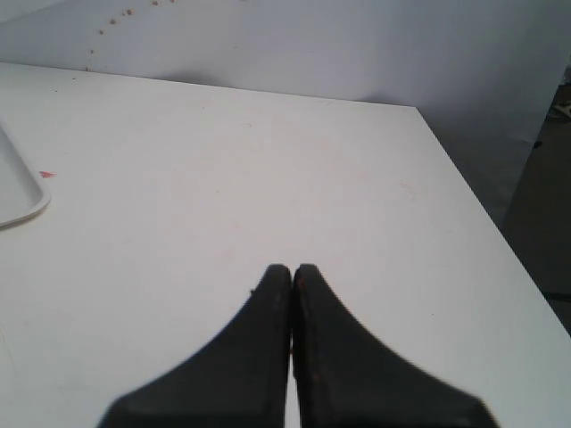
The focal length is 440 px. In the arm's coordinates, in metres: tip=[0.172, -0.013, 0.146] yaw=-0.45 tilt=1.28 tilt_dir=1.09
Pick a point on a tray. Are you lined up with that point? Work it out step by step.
Tray: pixel (17, 196)
Spot straight below the gripper: below the picture
Error right in the picture ≈ -0.223 m
Error up in the picture ≈ 0.250 m
Picture right, in the arm's axes = (cos(yaw), sin(yaw)) = (cos(-0.45), sin(-0.45)) = (0.900, -0.435)
Picture up, in the arm's axes = (-sin(yaw), cos(yaw)) = (0.435, 0.900)
Move = error right · picture right + error up · picture up = -0.223 · (0.900, -0.435) + 0.250 · (0.435, 0.900) = (-0.092, 0.322) m
Goal = tip + move = (0.172, -0.013) + (-0.092, 0.322) = (0.080, 0.309) m
Length of the move = √((-0.092)² + 0.322²) = 0.335 m
Lined up (within 0.02 m)? 0.335 ≥ 0.02, so no
